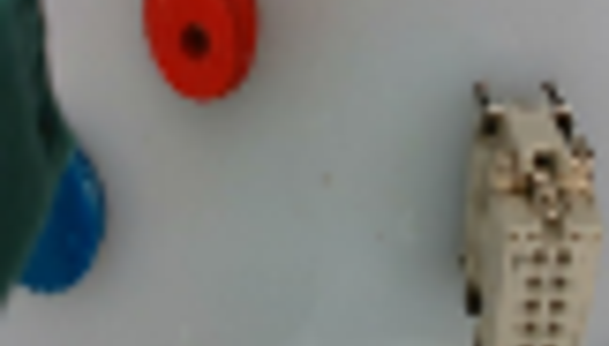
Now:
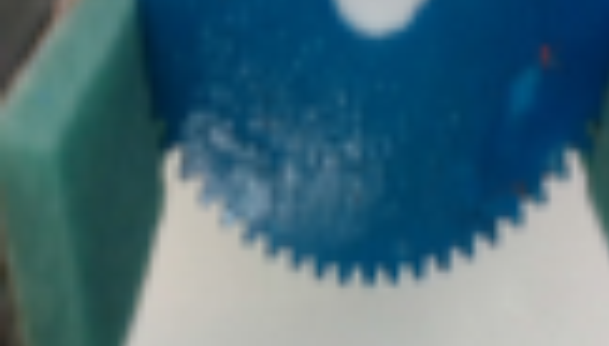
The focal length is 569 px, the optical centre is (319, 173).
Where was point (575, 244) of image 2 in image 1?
out of view
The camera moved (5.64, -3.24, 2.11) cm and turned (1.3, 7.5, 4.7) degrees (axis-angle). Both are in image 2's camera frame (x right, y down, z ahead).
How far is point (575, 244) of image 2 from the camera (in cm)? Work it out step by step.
Match in image 1: out of view, so can't triangulate
Estimated depth ≈ 29.3 cm
